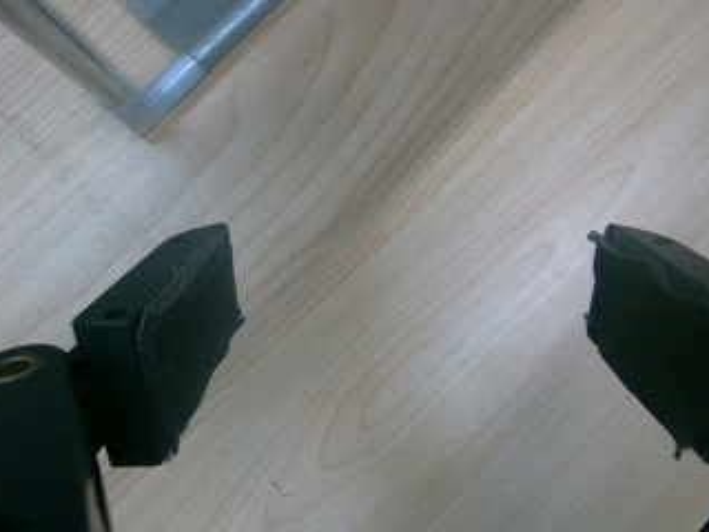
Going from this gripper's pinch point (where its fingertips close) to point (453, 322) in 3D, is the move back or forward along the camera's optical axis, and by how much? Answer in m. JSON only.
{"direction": "forward", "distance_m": 0.082}

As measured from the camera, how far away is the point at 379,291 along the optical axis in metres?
0.189

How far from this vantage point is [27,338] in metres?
0.186

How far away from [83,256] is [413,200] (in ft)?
0.420

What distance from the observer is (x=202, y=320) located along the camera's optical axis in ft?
0.294

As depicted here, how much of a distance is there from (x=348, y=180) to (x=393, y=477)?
11.7cm

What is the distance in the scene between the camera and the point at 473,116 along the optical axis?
0.631 feet

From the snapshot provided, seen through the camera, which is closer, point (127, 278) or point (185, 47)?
point (127, 278)

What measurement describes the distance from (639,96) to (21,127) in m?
0.247

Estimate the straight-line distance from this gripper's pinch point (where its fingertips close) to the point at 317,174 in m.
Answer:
0.093

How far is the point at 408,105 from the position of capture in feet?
0.630

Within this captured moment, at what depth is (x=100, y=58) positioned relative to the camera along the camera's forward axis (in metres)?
0.191

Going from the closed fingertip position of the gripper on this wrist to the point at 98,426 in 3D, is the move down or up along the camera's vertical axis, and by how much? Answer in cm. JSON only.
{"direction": "down", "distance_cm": 2.9}

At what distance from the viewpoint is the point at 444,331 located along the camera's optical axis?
0.188m

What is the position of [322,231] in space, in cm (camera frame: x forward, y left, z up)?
(18.9, 1.2, 1.3)

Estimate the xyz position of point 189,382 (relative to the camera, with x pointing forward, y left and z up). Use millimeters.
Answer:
(85, 28, -20)

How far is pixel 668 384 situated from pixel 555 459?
4.92 inches

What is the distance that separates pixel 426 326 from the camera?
0.188 meters

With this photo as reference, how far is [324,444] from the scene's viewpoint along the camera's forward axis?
7.32 inches

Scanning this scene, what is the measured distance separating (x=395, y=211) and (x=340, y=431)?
0.289 ft

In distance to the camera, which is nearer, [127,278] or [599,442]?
[127,278]

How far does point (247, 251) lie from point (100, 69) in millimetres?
76

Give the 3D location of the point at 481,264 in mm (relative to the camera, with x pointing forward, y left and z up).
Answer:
(190, -51, 0)

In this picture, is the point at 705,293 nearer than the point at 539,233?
Yes

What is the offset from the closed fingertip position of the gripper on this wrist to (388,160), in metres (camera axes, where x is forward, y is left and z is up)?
(0.084, -0.003, 0.037)
